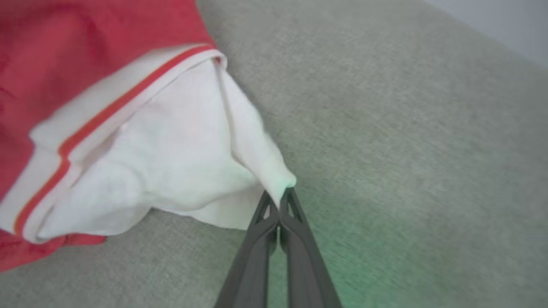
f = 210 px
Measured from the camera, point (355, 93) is six inches away.
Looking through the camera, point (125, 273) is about five inches away.
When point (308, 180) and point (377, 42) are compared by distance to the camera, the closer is point (308, 180).
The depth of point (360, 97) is six inches.
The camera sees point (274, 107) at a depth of five inches.
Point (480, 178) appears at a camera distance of five inches.
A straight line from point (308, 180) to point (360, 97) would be three inches long.
